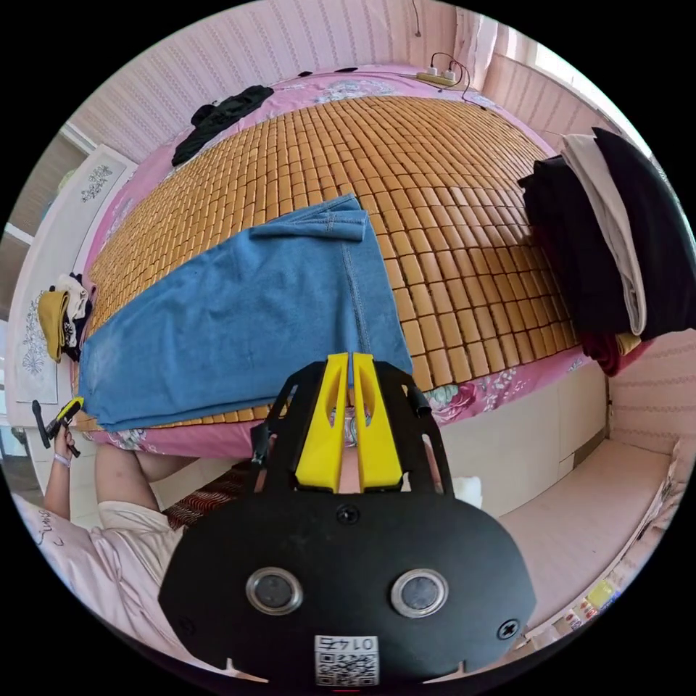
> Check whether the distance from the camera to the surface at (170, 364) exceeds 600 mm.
No
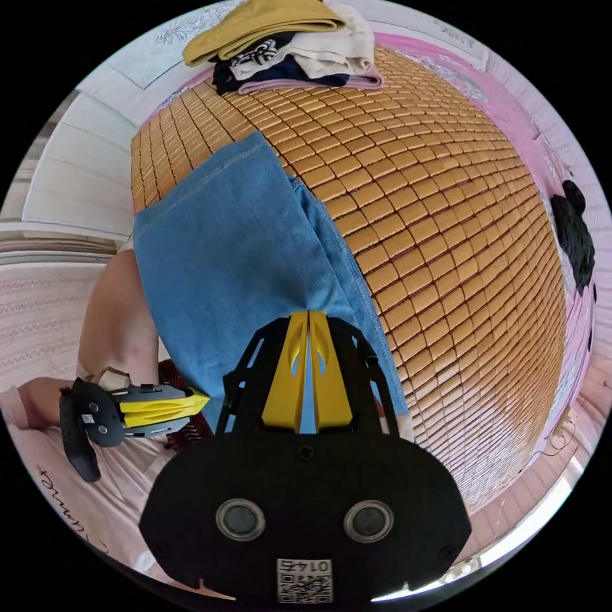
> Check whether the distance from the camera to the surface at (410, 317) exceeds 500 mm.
No
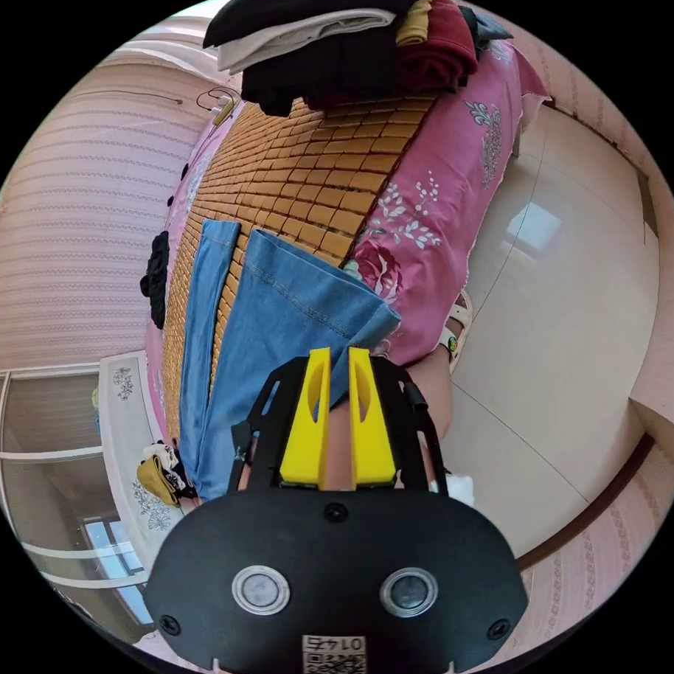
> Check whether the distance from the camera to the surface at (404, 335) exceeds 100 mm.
Yes
